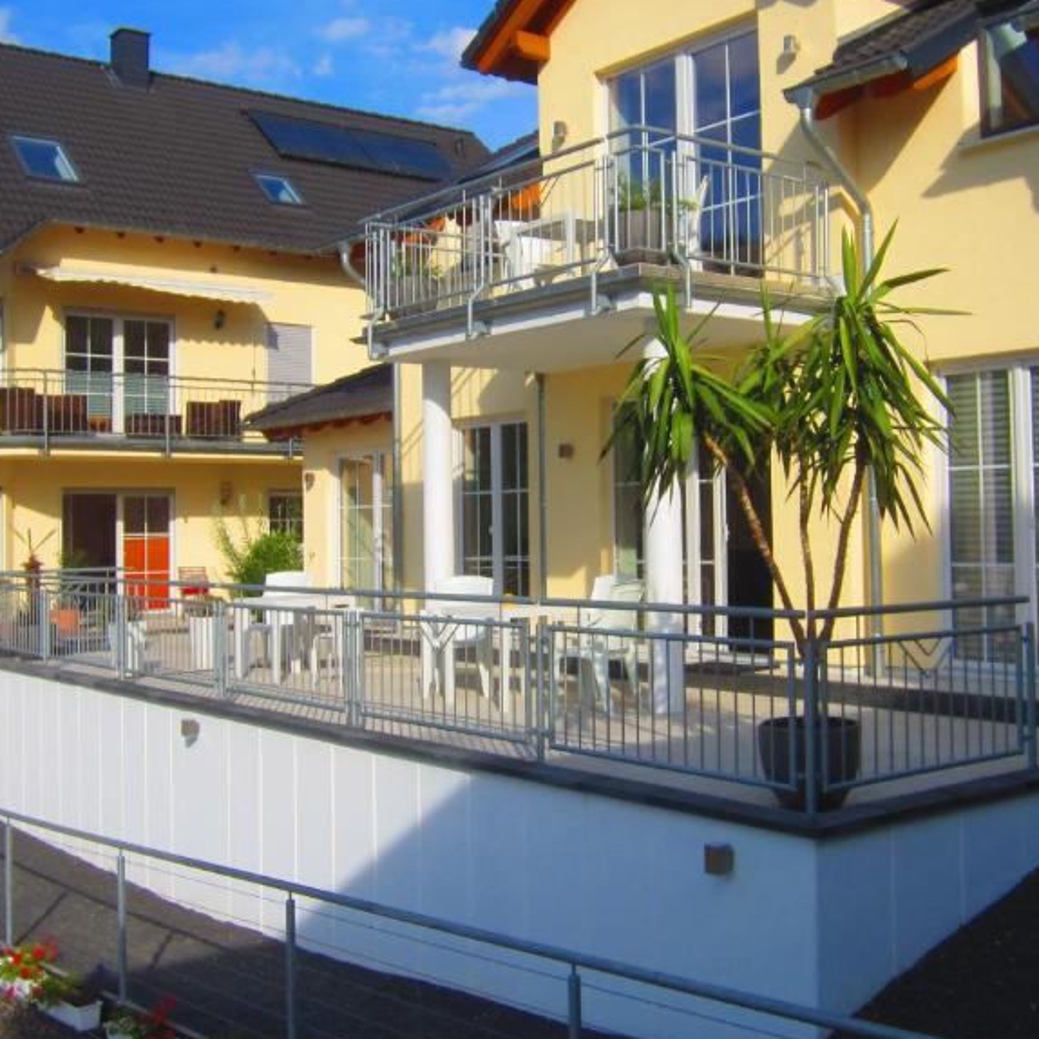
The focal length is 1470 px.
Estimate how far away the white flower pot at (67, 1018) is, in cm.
873.4
